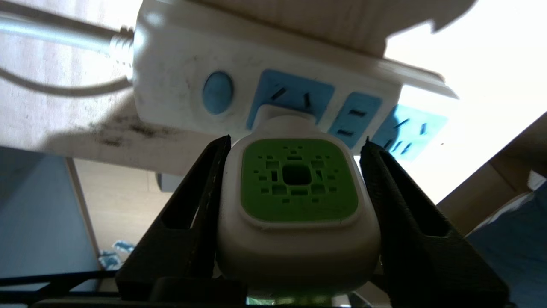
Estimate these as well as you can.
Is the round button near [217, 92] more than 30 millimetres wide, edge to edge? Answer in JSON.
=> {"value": false}
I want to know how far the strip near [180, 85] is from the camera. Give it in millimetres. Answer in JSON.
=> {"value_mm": 127}
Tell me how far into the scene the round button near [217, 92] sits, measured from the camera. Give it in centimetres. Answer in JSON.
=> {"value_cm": 12.9}
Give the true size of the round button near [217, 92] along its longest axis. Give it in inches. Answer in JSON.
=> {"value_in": 0.8}
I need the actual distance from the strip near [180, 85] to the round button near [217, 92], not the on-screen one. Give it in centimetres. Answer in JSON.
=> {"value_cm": 1.7}
